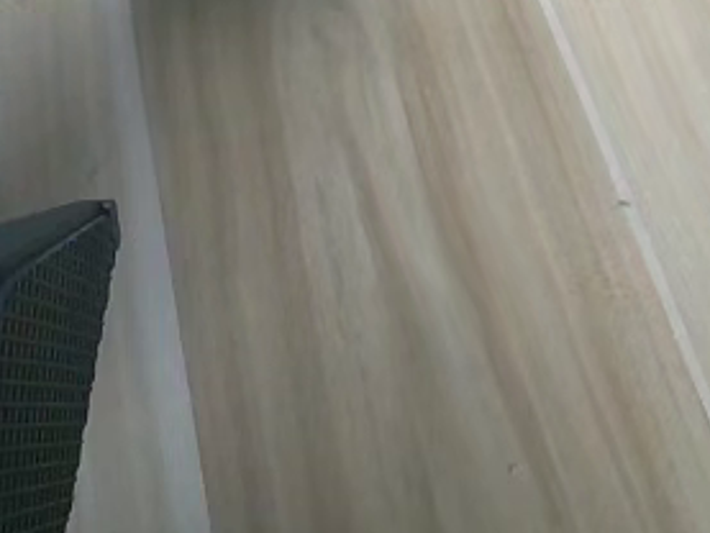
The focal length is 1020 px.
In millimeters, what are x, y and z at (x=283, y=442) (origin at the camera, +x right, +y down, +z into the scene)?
(-19, 46, 276)

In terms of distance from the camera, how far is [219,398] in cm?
27.9

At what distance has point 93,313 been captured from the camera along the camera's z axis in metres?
0.099

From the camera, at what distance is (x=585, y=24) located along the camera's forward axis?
338mm

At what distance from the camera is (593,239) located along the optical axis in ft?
1.000

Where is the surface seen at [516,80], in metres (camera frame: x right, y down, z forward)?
(0.053, -0.061, 0.326)

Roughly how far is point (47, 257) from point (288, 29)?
0.256 m

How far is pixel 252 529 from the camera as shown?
0.267 metres

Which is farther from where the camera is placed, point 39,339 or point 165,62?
point 165,62

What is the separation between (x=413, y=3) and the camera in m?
0.336

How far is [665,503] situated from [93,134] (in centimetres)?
19.5

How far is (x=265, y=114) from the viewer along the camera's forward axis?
316 millimetres

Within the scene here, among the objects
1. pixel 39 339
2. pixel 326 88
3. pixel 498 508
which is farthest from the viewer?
pixel 326 88

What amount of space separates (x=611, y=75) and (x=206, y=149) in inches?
5.31

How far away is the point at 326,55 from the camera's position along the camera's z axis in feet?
1.068

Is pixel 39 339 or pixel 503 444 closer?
pixel 39 339

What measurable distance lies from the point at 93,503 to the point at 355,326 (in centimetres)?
8.3

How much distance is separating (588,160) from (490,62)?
4.6 centimetres

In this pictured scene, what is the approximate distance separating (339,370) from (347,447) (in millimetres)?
21

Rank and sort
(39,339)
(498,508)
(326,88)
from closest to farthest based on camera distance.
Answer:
(39,339) → (498,508) → (326,88)

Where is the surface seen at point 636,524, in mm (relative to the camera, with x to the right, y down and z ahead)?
(74, 66, 274)

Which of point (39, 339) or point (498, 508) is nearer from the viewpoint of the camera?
point (39, 339)

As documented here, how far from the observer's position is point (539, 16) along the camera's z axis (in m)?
0.337
